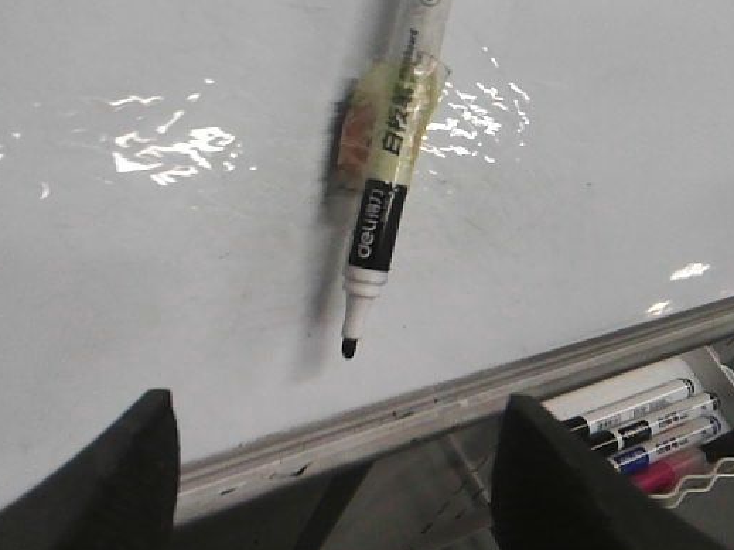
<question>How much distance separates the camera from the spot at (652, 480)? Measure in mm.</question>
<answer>491</answer>
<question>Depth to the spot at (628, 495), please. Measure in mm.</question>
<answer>86</answer>
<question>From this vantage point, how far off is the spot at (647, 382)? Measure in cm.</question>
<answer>52.8</answer>
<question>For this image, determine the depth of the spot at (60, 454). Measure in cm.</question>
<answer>20.6</answer>
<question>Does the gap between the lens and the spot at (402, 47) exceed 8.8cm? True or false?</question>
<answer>True.</answer>
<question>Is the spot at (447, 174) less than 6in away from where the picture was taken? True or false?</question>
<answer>False.</answer>
